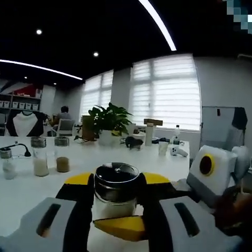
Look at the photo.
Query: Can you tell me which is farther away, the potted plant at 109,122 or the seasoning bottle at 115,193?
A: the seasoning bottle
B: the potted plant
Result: B
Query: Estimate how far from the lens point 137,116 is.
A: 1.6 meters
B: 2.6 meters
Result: B
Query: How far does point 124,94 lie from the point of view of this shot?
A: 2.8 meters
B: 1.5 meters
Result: A
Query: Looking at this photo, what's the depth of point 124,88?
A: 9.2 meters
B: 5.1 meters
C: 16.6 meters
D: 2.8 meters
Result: D
